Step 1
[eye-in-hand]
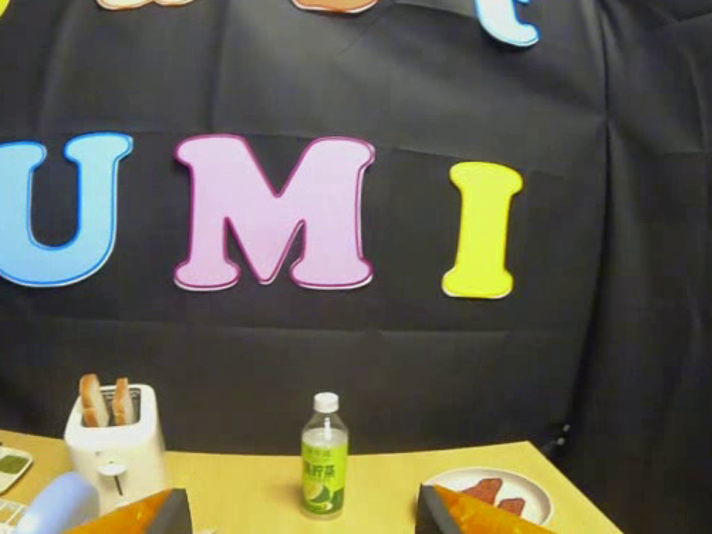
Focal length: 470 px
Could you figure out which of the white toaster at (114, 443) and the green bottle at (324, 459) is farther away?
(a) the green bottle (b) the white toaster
a
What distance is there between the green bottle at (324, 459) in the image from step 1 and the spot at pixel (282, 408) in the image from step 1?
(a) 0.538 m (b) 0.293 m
b
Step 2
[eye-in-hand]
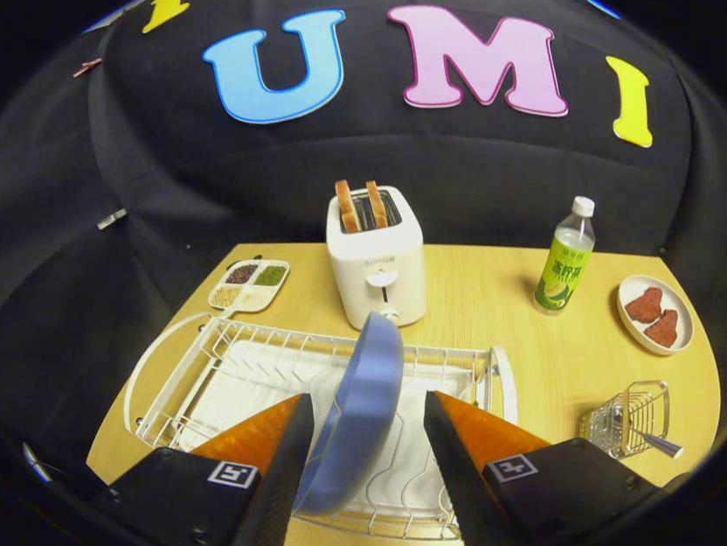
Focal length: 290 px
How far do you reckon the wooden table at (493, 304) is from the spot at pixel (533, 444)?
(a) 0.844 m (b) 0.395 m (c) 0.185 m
b
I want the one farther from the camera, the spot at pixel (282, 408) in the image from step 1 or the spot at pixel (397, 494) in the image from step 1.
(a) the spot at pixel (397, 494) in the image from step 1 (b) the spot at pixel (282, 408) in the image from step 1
b
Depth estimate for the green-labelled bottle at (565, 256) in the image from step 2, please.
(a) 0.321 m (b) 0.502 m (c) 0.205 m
a
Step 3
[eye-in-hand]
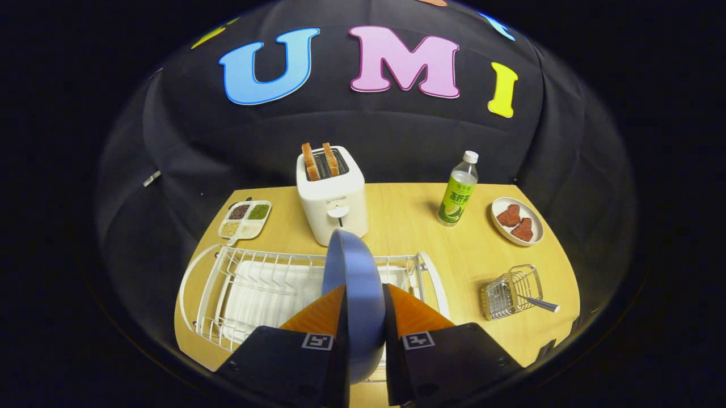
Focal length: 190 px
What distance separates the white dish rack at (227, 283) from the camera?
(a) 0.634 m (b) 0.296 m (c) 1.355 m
b
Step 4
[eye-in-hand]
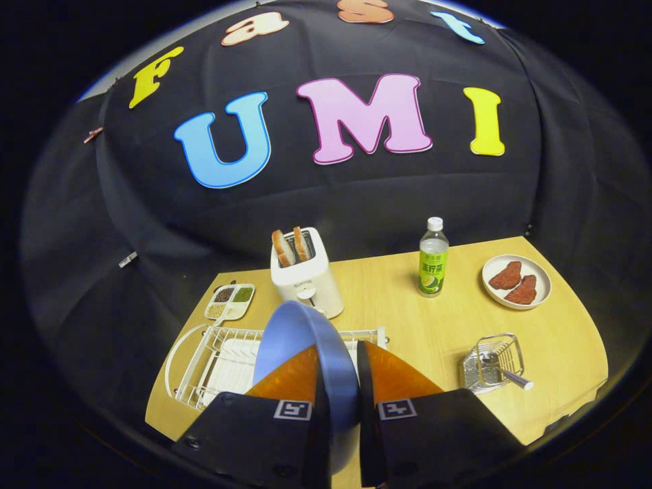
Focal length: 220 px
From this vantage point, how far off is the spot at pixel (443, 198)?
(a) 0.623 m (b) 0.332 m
a
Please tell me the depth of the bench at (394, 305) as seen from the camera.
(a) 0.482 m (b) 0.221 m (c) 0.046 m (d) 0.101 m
a
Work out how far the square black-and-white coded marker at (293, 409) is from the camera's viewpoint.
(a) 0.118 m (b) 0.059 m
b
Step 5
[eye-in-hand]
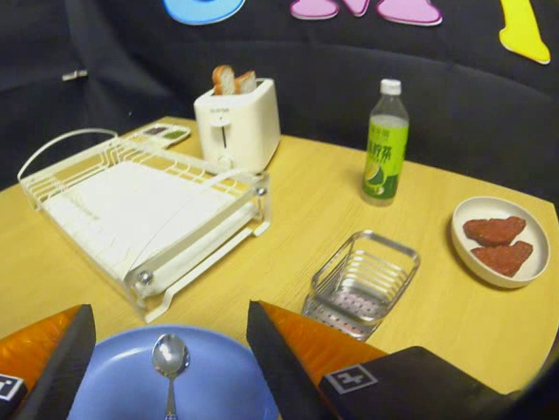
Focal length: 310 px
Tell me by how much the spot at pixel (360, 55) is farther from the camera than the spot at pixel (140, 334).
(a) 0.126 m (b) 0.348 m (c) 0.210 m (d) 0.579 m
b
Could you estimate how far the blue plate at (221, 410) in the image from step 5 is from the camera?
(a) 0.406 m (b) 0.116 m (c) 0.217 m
c
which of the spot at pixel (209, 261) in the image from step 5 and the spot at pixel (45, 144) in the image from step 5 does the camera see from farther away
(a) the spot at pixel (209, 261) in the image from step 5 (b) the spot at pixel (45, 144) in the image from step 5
b
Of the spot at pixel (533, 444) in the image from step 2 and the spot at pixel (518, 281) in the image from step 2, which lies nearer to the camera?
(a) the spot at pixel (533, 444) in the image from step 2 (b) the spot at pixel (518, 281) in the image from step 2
a
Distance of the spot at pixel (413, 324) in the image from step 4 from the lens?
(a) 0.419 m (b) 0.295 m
a
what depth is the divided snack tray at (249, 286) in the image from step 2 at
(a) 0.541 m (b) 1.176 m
a
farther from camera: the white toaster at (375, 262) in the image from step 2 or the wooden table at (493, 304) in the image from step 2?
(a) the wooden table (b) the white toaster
a
